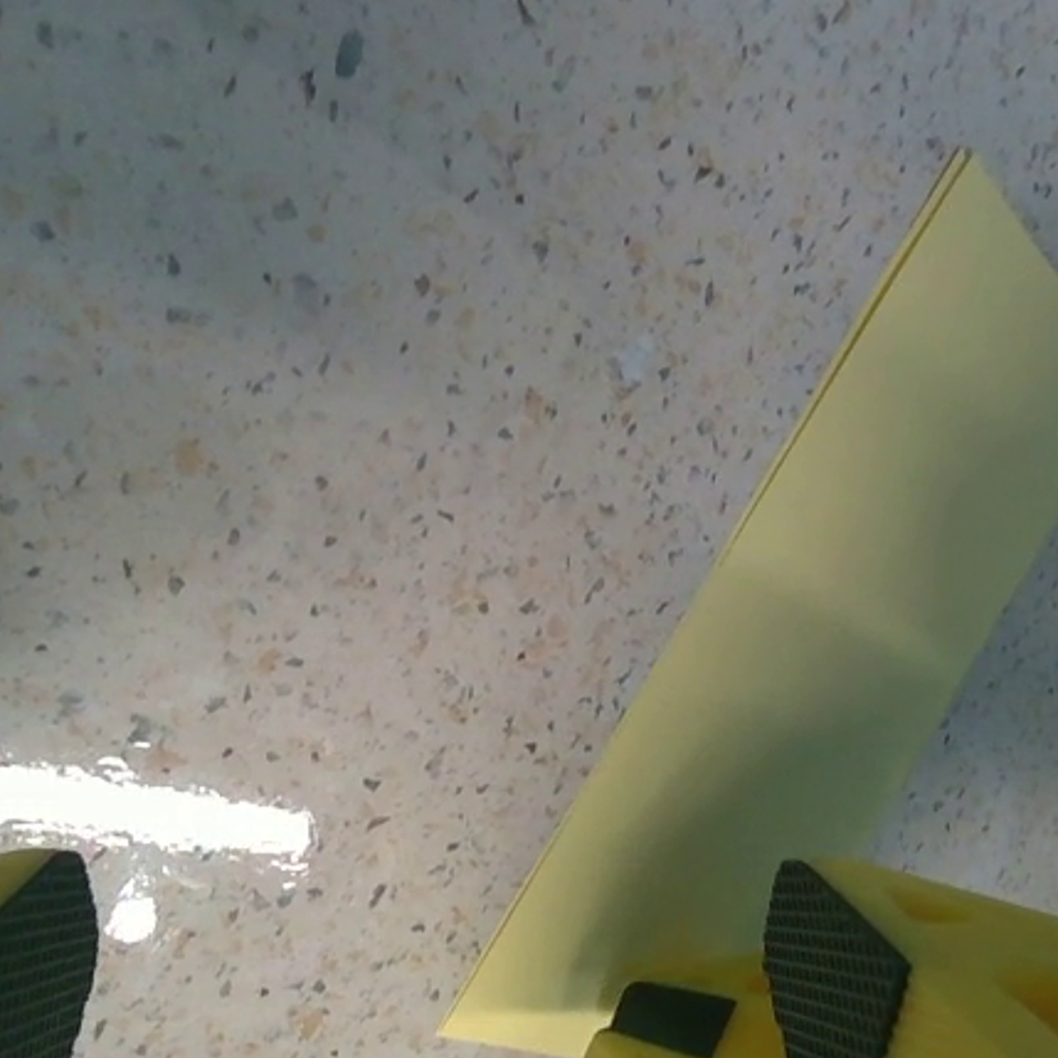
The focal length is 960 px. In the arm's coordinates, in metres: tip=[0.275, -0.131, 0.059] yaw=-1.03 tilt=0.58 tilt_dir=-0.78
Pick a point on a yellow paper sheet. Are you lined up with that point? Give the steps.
Yellow paper sheet: pixel (967, 405)
Where the gripper would land: (239, 690)
Error right in the picture ≈ 0.163 m
Error up in the picture ≈ 0.025 m
Picture right, in the arm's axes = (cos(yaw), sin(yaw)) = (cos(-1.03), sin(-1.03)) = (0.515, -0.857)
Picture up, in the arm's axes = (-sin(yaw), cos(yaw)) = (0.857, 0.515)
Move = error right · picture right + error up · picture up = 0.163 · (0.515, -0.857) + 0.025 · (0.857, 0.515) = (0.105, -0.127) m
Target = tip + move = (0.275, -0.131) + (0.105, -0.127) = (0.380, -0.258) m
Length of the move = √(0.105² + (-0.127)²) = 0.165 m
Lined up (within 0.02 m)? 0.165 ≥ 0.02, so no
